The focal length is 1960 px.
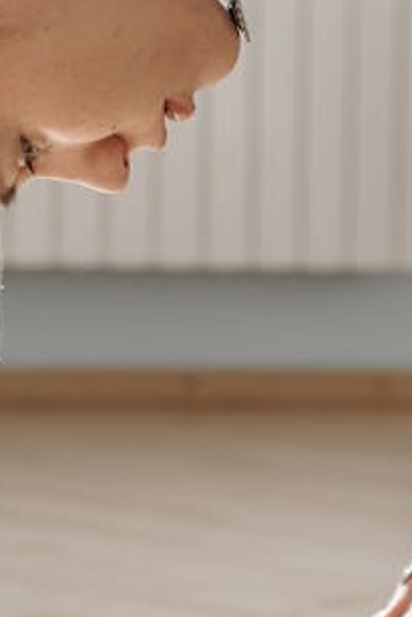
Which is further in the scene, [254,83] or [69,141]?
[254,83]

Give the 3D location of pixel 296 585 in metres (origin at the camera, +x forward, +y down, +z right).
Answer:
(1.83, 0.26, 0.08)

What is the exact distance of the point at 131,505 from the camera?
2376 millimetres

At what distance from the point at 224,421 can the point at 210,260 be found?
0.94 ft

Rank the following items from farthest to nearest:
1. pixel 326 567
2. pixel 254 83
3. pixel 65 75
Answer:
pixel 254 83 > pixel 326 567 > pixel 65 75

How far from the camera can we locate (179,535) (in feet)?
7.05

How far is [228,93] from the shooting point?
3313 millimetres

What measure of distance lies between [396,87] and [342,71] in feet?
0.32

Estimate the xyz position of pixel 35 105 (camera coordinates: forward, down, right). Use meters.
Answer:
(0.96, -0.10, -0.08)

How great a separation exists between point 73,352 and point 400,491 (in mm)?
1049

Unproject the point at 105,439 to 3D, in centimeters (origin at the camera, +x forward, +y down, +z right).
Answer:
(300, 20, -15)

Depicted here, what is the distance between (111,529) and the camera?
86.9 inches

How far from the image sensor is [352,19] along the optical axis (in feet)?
11.0

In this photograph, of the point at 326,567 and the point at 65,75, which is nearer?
the point at 65,75

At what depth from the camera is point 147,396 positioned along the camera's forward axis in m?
3.41

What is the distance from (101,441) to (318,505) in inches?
27.1

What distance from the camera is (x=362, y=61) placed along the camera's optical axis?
11.0 ft

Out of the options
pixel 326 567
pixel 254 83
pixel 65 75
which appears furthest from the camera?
pixel 254 83

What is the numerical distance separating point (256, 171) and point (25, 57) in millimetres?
2400

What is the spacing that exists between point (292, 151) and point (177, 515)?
118cm

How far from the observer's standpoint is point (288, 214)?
3.34 metres

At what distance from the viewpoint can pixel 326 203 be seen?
3.34 meters

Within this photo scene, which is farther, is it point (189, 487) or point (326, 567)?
point (189, 487)
